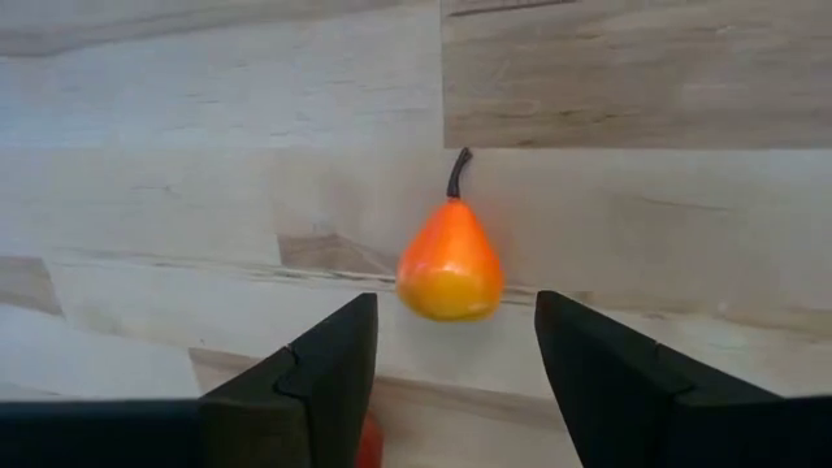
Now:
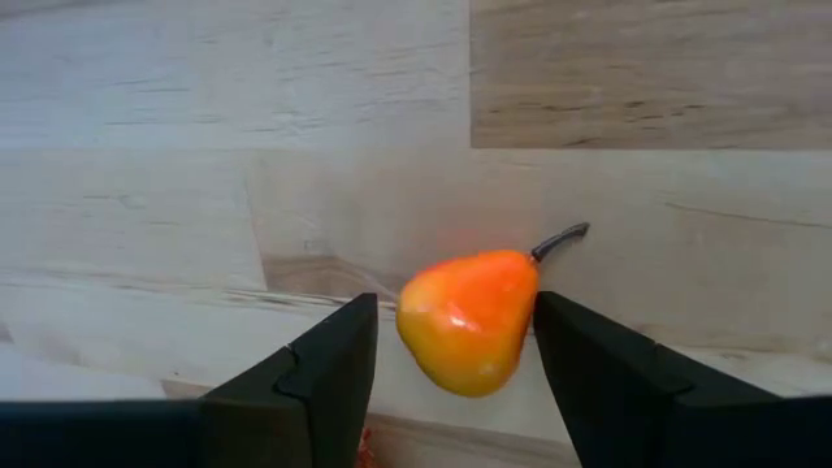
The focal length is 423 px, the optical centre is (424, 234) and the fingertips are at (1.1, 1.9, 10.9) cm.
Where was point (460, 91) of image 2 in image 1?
[436, 103]
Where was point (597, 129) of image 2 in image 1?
[538, 132]
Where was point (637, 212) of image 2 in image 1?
[572, 196]
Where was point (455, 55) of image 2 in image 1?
[432, 75]
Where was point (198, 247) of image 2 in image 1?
[226, 230]
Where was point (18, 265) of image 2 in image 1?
[74, 248]
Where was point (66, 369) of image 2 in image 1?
[108, 339]
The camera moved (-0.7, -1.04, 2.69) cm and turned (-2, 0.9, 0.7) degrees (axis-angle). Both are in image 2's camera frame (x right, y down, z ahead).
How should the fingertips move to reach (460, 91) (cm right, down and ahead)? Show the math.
In image 1: (436, 103)
Lens distortion: small
Without the rotation = (436, 103) rotated by (2, -0.9, -0.7) degrees = (428, 87)
Shift in x = 428 - 460 = -32 px
Pixels from centre = 428 - 424 = 4 px
Depth = (focal length * move right - pixels from centre * move ahead) / shift = (423 * (-0.7) - 4 * 2.69) / (-32) = (-296.1 - 10.76) / (-32) = -306.86 / (-32) = 9.6 cm
Right of the camera = (x - centre x) * depth / focal length = (460 - 424) * 9.6 / 423 = 0.8 cm
Down from the camera = (y - centre y) * depth / focal length = (91 - 234) * 9.6 / 423 = -3.2 cm
Offset = (right, down, depth) - fingertips = (0.8, -3.2, 9.6) - (1.1, 1.9, 10.9) = (-0.3, -5.1, -1.3) cm
Would closing now pinch that exact spot? no
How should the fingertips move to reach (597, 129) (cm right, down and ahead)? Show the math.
In image 1: (538, 132)
Lens distortion: small
Without the rotation = (538, 132) rotated by (2, -0.9, -0.7) degrees = (531, 115)
Shift in x = 531 - 597 = -66 px
Pixels from centre = 531 - 424 = 107 px
Depth = (focal length * move right - pixels from centre * move ahead) / shift = (423 * (-0.7) - 107 * 2.69) / (-66) = (-296.1 - 287.83) / (-66) = -583.93 / (-66) = 8.8 cm
Right of the camera = (x - centre x) * depth / focal length = (597 - 424) * 8.8 / 423 = 3.6 cm
Down from the camera = (y - centre y) * depth / focal length = (129 - 234) * 8.8 / 423 = -2.2 cm
Offset = (right, down, depth) - fingertips = (3.6, -2.2, 8.8) - (1.1, 1.9, 10.9) = (2.5, -4.1, -2.1) cm
Would closing now pinch that exact spot? no
